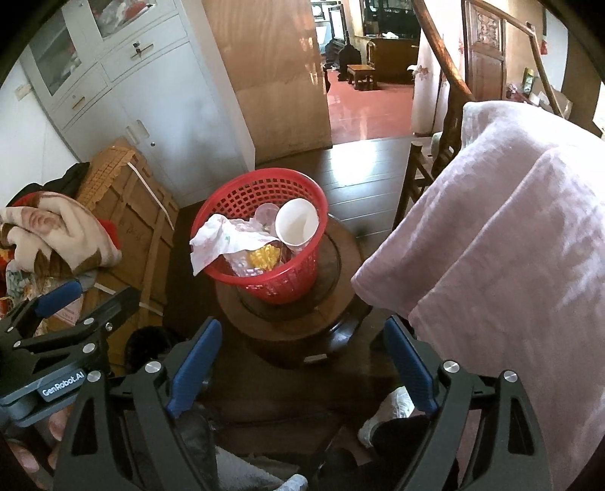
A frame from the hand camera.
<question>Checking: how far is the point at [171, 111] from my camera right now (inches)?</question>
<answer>29.0 inches</answer>
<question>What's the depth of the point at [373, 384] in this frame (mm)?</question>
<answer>656 millimetres</answer>
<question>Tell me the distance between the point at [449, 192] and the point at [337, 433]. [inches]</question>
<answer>30.3 inches</answer>
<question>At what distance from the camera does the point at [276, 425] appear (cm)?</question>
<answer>62.7 centimetres</answer>
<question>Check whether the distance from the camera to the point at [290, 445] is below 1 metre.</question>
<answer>yes</answer>
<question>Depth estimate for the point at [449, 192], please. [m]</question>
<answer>0.125 metres</answer>
